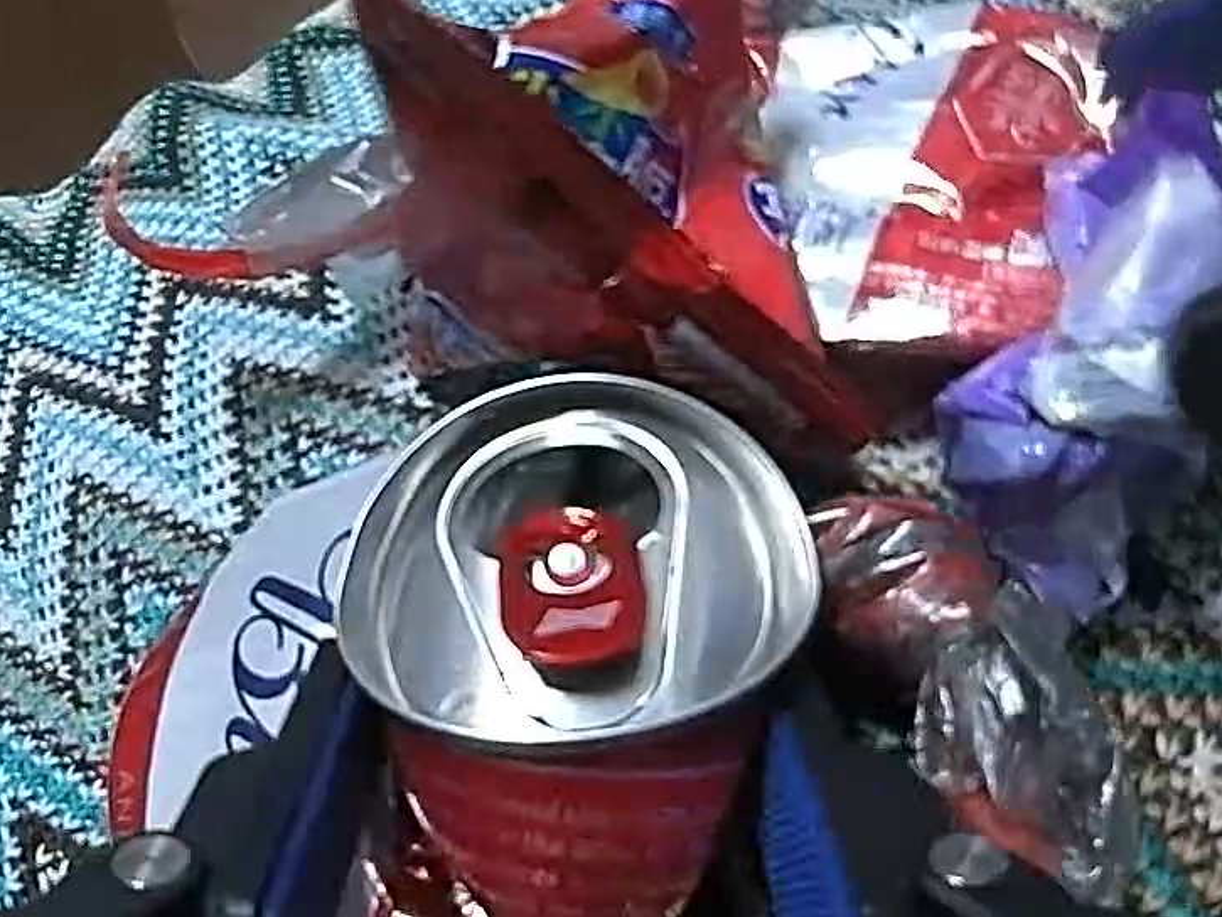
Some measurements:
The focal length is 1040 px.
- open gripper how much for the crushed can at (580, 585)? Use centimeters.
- 4.9 cm.
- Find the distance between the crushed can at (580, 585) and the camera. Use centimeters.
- 11.0 cm.
